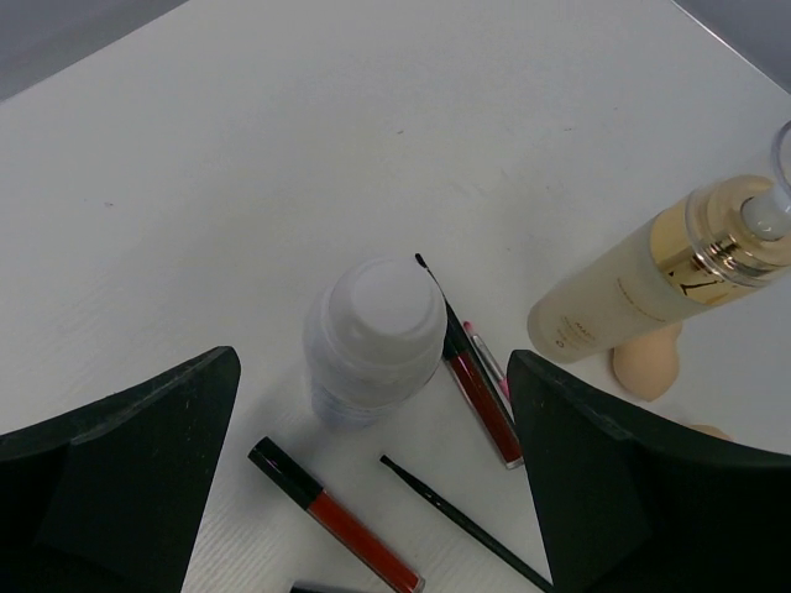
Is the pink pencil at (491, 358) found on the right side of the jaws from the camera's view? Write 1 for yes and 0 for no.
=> 1
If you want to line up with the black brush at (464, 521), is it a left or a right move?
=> right
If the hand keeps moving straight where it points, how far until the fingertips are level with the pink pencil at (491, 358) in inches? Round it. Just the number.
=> 3
